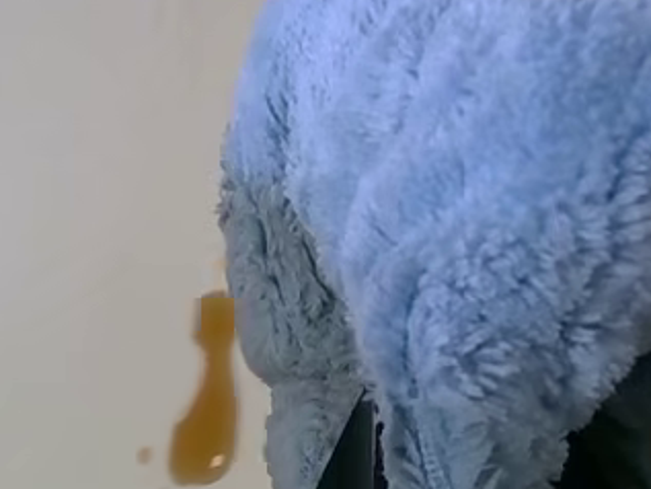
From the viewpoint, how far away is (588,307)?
84 millimetres

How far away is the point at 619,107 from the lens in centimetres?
8.6

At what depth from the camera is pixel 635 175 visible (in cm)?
8.4

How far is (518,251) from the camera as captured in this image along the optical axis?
0.275 ft

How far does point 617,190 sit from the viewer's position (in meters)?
0.084

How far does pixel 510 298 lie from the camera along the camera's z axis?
83 millimetres

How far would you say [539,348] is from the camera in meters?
0.083

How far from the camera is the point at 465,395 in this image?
0.264 feet

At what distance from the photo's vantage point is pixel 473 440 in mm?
80
